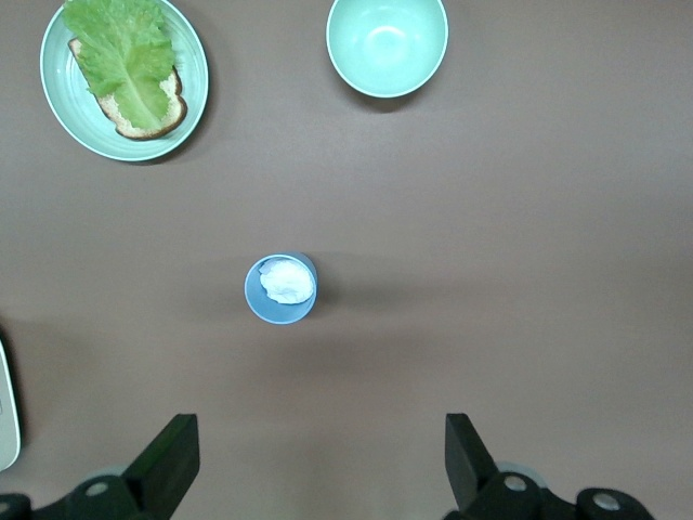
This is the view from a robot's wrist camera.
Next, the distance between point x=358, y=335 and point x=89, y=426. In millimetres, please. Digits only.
414

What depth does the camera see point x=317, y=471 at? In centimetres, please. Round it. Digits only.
61

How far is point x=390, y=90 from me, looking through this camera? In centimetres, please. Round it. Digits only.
49

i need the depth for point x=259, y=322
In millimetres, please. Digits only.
573

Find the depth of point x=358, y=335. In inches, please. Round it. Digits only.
23

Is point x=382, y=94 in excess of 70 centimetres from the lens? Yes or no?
no

